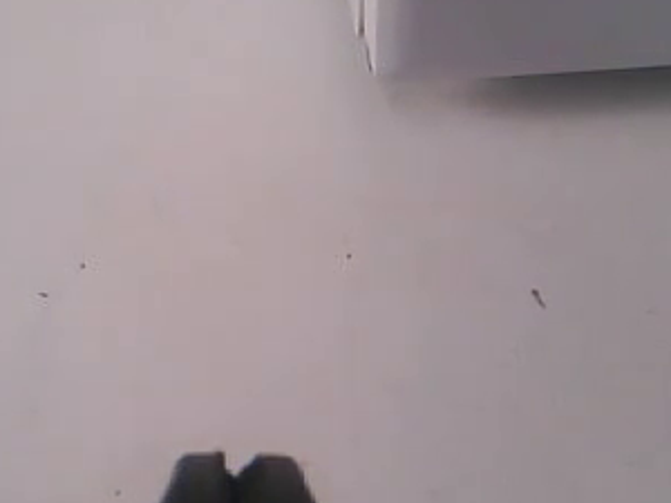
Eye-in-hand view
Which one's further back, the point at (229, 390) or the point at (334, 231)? It's the point at (334, 231).
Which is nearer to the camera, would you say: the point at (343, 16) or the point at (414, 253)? The point at (414, 253) is in front.
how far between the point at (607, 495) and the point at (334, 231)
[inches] I'd say 4.4 inches.
